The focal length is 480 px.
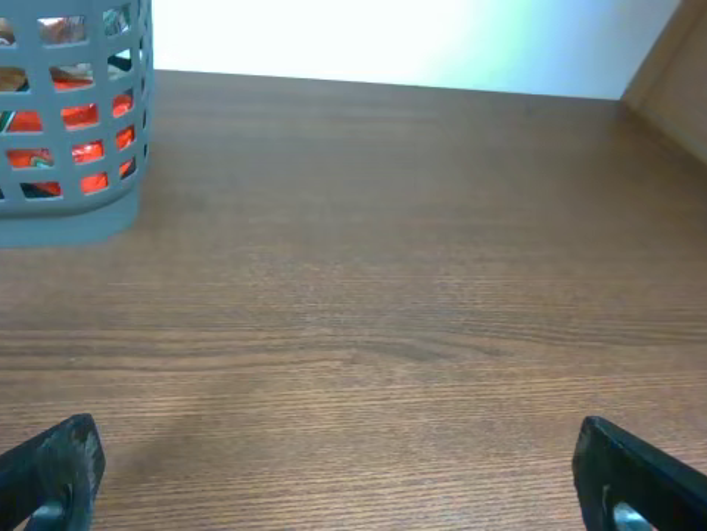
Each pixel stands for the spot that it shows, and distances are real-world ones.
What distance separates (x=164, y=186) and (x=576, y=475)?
14.45 inches

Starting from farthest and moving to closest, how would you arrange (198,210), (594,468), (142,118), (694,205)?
(694,205) > (198,210) > (142,118) > (594,468)

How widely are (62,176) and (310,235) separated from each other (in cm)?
16.9

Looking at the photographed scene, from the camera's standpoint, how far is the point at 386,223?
393mm

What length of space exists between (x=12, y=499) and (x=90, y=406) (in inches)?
7.69

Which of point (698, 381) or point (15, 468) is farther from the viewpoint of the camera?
point (698, 381)

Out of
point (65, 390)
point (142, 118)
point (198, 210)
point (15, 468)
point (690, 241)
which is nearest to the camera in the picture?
point (15, 468)

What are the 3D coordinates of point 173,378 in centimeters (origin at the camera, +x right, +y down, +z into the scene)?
(-9.9, 6.2, 26.0)

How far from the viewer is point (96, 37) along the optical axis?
23.2cm

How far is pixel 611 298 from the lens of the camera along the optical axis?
1.204 feet

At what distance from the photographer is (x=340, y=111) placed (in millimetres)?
536

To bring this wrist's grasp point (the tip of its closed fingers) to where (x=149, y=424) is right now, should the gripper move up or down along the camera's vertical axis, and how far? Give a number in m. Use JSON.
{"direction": "down", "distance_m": 0.046}

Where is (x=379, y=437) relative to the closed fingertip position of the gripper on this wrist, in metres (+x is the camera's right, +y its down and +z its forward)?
(0.017, 0.056, 0.159)

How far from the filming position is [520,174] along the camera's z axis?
0.489 meters

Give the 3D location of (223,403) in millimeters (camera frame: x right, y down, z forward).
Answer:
(-70, 74, 254)

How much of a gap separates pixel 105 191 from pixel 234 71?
326 millimetres

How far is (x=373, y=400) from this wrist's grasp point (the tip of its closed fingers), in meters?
0.180

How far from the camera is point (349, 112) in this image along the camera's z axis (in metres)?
0.536

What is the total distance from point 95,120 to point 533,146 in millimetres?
447

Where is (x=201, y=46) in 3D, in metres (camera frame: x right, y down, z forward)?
(-0.175, -0.251, 0.540)

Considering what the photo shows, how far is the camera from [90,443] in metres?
0.090

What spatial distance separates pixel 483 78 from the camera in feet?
2.089

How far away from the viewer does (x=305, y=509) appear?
221 mm

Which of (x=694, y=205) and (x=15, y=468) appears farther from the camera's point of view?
(x=694, y=205)

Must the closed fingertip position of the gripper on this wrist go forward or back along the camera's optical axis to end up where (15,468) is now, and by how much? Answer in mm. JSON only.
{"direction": "back", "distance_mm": 26}

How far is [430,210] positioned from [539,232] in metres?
0.096
